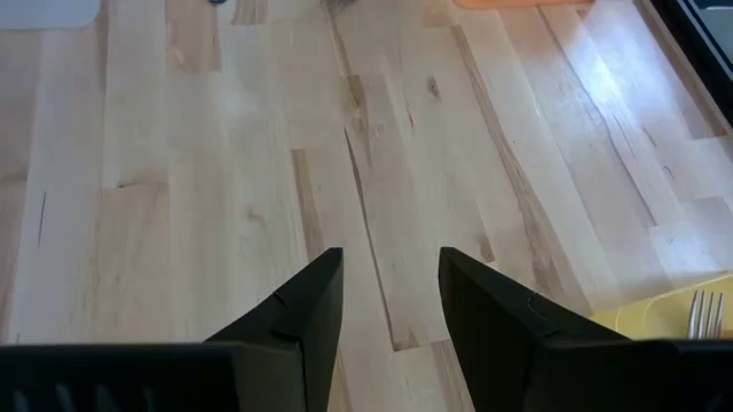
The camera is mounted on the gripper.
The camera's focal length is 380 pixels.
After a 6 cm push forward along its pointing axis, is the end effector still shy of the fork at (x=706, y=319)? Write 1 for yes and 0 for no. 1
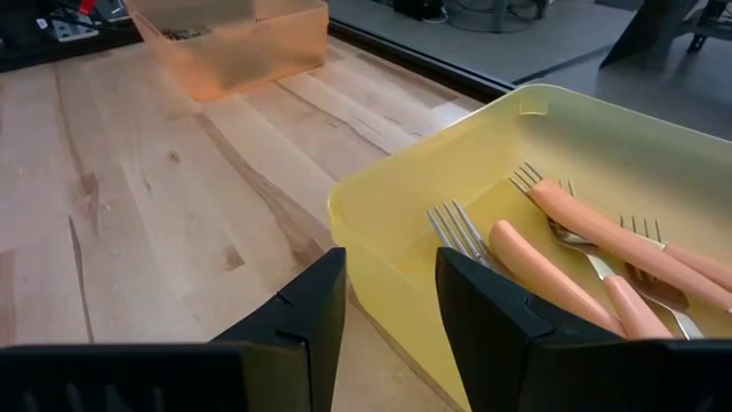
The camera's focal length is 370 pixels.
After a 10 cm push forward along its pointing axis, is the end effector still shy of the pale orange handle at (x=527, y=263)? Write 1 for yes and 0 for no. 0
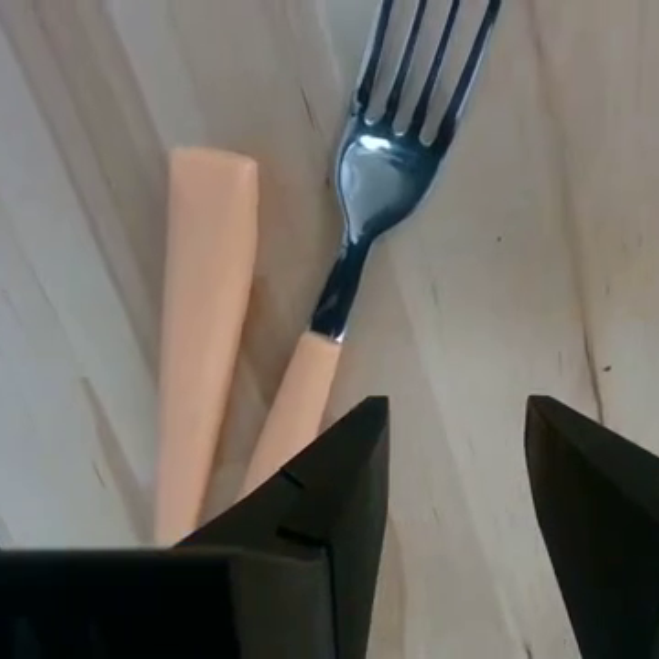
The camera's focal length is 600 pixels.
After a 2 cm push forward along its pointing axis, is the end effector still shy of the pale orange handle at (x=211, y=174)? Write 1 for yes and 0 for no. 1
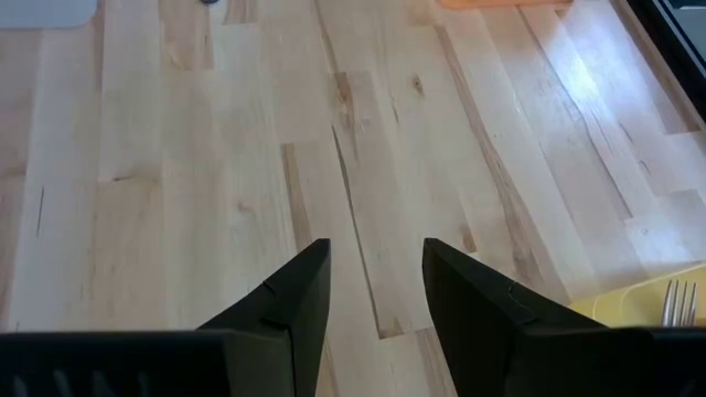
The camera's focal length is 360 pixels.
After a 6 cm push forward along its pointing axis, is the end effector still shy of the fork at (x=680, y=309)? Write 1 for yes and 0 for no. 1
